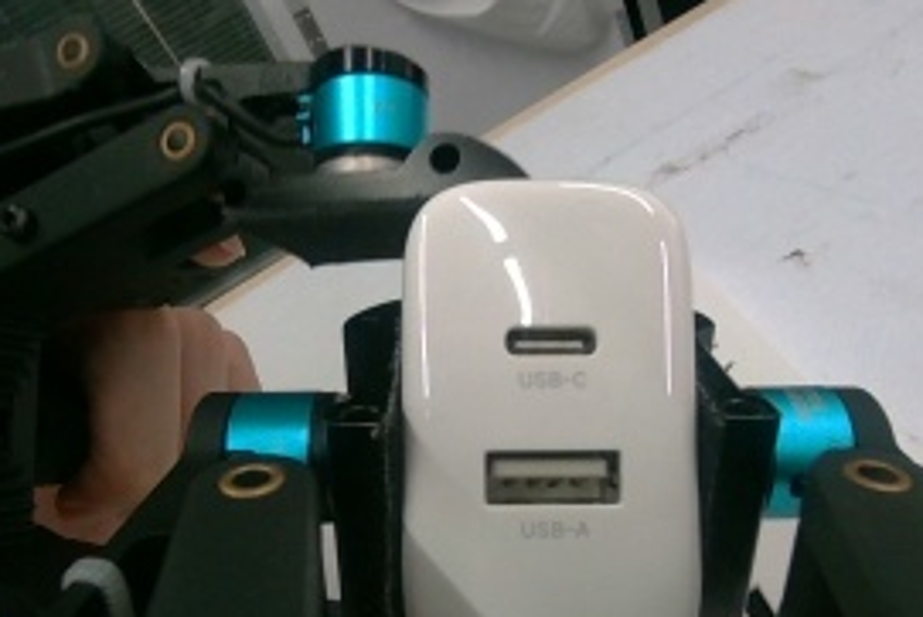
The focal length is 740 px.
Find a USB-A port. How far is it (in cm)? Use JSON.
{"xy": [536, 478], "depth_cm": 8.4}
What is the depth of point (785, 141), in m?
0.36
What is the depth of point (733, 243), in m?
0.31
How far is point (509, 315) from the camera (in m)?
0.09
